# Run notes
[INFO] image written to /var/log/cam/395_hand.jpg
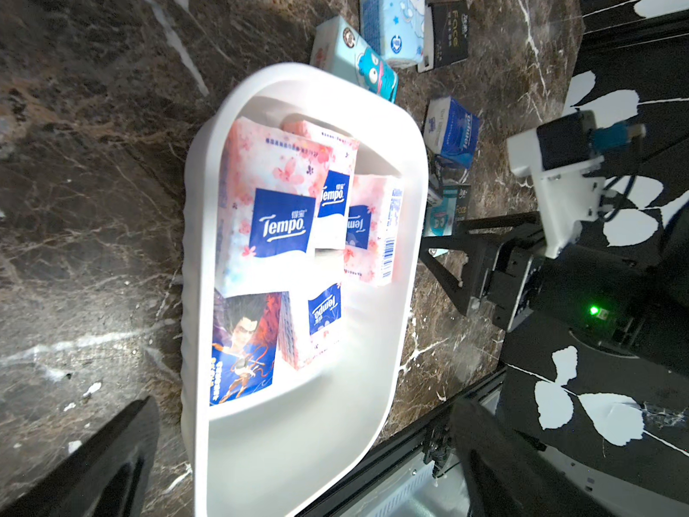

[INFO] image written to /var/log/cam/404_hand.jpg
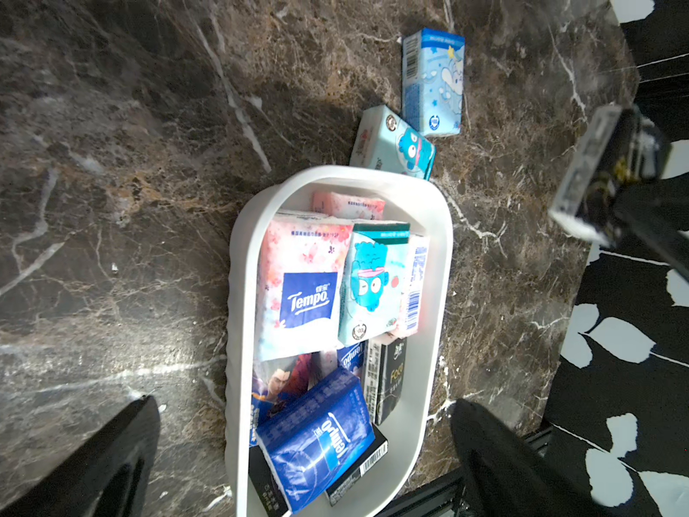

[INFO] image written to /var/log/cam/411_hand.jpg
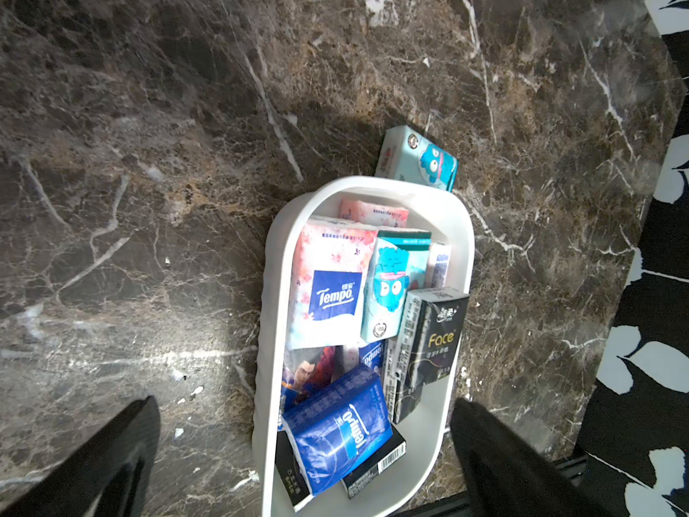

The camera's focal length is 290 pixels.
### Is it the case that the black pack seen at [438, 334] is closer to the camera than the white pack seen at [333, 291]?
Nope

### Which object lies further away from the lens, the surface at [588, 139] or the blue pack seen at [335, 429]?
surface at [588, 139]

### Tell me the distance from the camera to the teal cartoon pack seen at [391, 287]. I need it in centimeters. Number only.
20.0

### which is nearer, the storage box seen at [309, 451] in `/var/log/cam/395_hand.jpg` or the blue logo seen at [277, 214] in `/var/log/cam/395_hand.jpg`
blue logo

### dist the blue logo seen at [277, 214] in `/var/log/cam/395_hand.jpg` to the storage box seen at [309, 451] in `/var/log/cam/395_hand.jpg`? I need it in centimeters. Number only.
17.8

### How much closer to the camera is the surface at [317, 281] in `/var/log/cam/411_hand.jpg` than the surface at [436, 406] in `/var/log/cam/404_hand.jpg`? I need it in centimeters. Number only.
23.2

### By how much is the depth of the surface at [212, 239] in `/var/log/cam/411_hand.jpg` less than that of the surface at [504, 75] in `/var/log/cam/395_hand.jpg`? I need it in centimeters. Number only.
23.7

